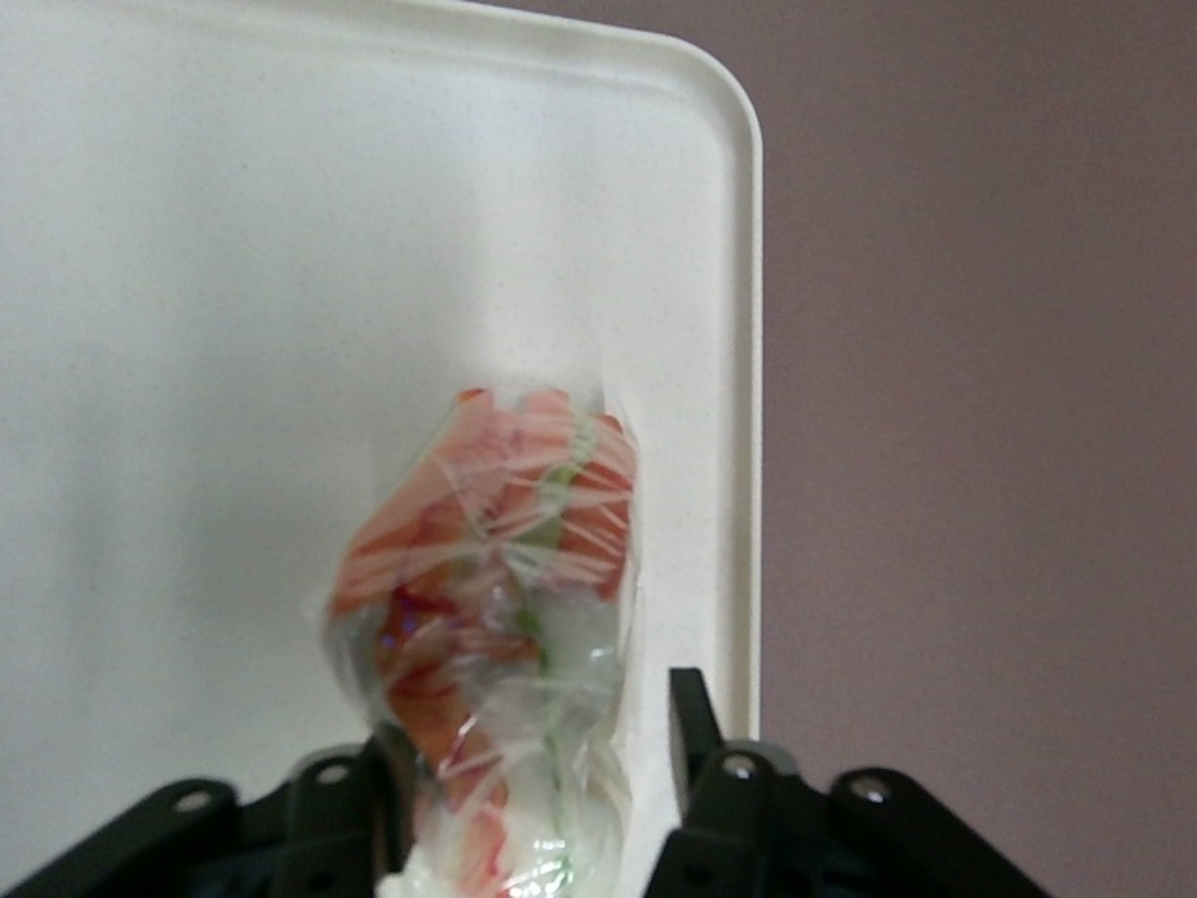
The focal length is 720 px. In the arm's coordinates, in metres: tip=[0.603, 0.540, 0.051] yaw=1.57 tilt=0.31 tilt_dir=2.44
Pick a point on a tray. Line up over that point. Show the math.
Tray: at (302, 219)
Going straight down, the gripper lands at: (561, 697)
Offset right in the image: about -0.066 m
Offset up in the image: about 0.127 m
Image right, in the arm's axes = (cos(yaw), sin(yaw)) = (cos(1.57), sin(1.57)) = (0.001, 1.000)
Image up, in the arm's axes = (-sin(yaw), cos(yaw)) = (-1.000, 0.001)
Move = offset right * image right + offset up * image up = -0.066 * (0.001, 1.000) + 0.127 * (-1.000, 0.001) = (-0.127, -0.066) m
Target = tip + move = (0.603, 0.540) + (-0.127, -0.066) = (0.476, 0.474) m
Length of the move = sqrt((-0.127)^2 + (-0.066)^2) = 0.143 m
Lined up before the move (within 0.02 m)? 0.143 >= 0.02, so no
